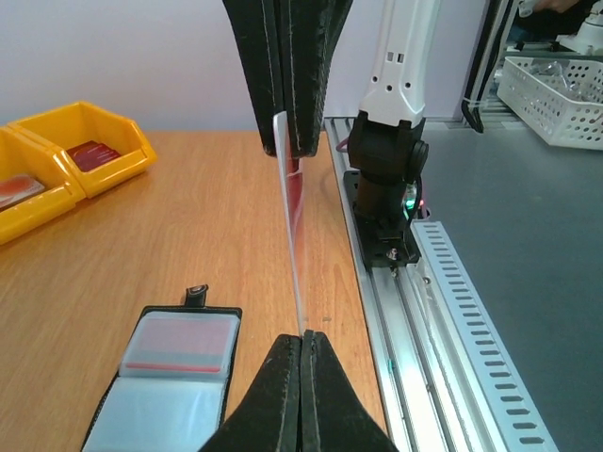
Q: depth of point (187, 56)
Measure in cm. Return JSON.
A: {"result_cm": 65.1}
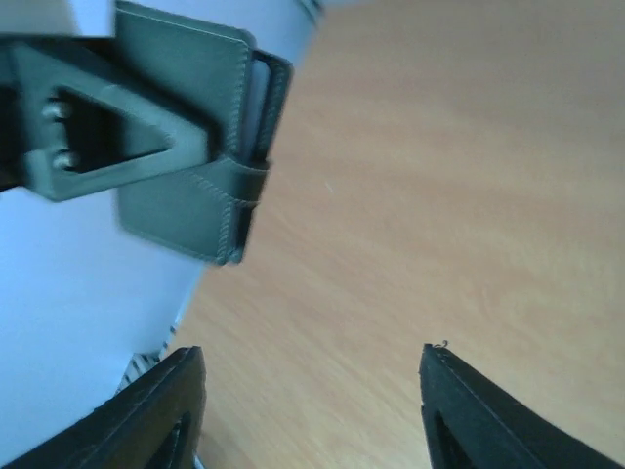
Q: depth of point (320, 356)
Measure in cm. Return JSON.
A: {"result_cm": 42.0}
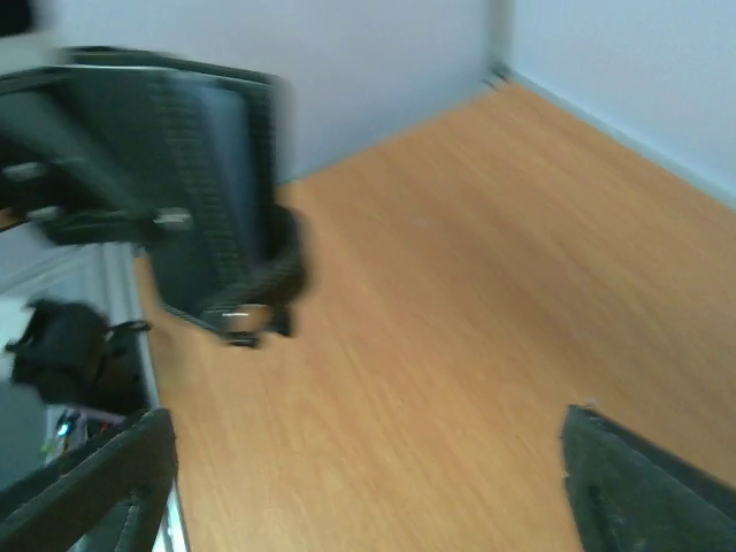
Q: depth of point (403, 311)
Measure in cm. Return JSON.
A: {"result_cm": 53.7}
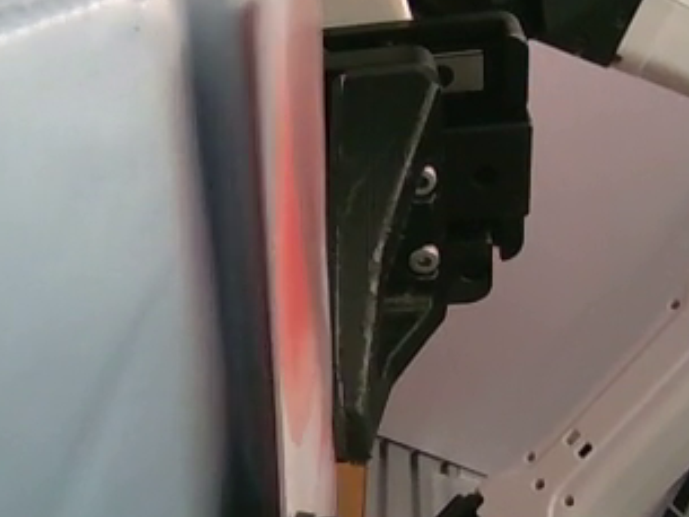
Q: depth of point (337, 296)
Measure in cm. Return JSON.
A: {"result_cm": 15.8}
